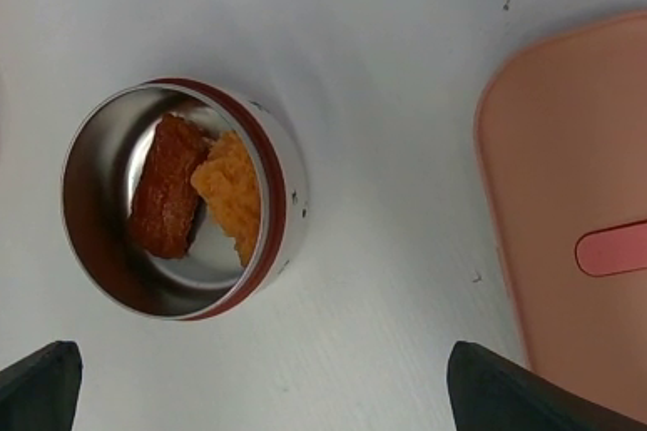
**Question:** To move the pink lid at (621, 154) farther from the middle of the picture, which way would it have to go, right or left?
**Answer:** right

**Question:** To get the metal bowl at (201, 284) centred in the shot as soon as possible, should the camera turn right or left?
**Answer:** left

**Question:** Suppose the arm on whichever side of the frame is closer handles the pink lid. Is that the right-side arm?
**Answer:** yes

